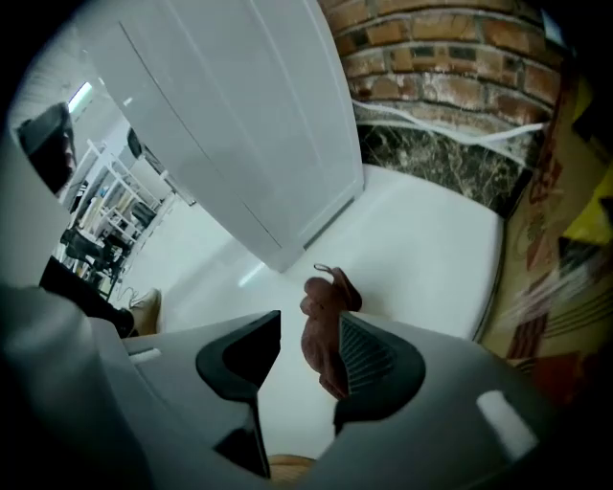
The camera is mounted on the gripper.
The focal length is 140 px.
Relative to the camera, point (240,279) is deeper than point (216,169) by 168 millimeters.
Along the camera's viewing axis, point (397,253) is 220 millimeters out.
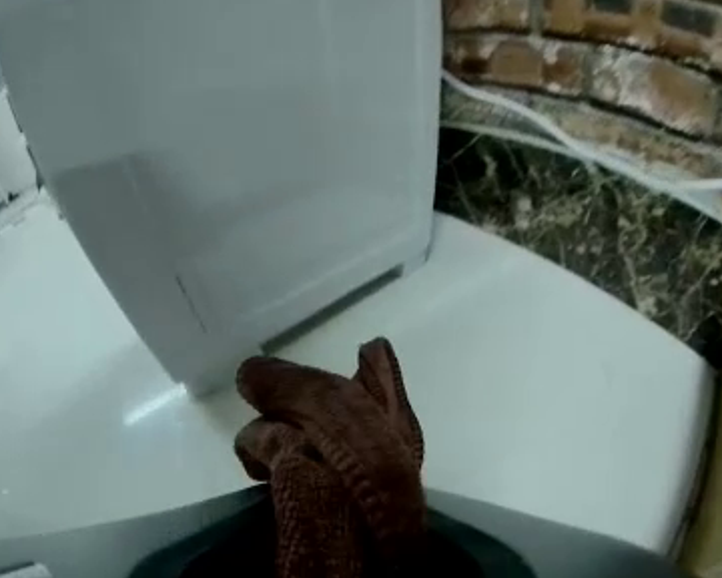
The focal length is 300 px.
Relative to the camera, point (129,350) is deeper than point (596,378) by 43 millimeters.
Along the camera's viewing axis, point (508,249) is 356 millimeters out.
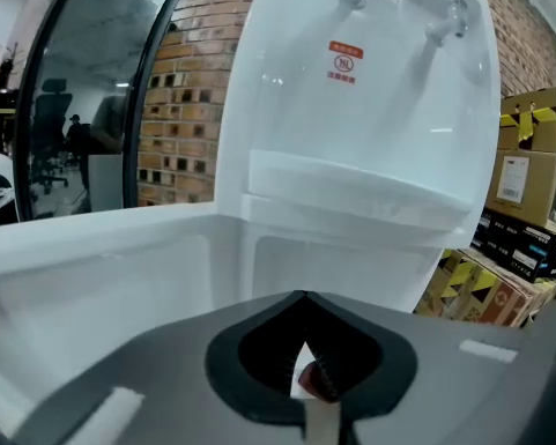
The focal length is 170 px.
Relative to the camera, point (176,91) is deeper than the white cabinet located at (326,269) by 275 millimeters.
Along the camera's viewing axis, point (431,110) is 121 millimeters out.
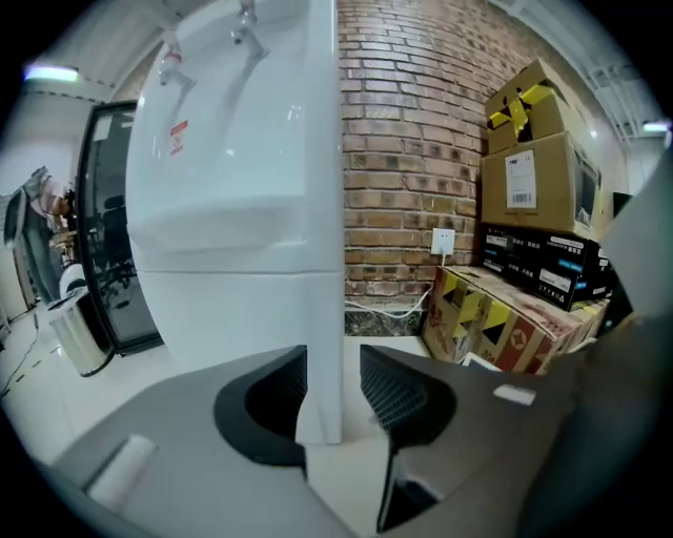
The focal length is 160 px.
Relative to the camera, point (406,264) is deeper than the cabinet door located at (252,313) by 391 millimeters.
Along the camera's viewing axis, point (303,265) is 119 millimeters out.
